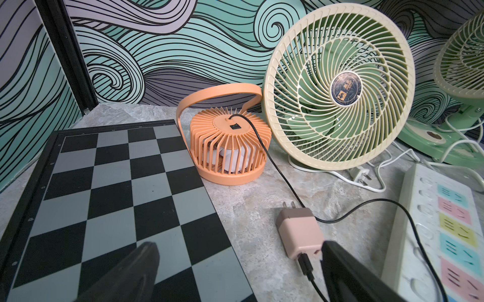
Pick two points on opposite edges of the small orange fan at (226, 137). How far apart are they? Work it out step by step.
Actual size: about 12.9 cm
Opposite edges: (214, 86), (237, 184)
Apparent size = sqrt((237 - 214)^2 + (184 - 86)^2) = 101 px
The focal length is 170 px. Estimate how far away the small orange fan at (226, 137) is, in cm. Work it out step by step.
Depth = focal length * actual size / apparent size = 170 * 12.9 / 101 = 21.7 cm
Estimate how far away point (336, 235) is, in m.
0.21
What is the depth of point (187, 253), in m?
0.14
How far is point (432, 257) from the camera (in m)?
0.17
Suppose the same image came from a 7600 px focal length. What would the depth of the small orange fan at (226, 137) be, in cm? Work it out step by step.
Depth = focal length * actual size / apparent size = 7600 * 12.9 / 101 = 970.7 cm
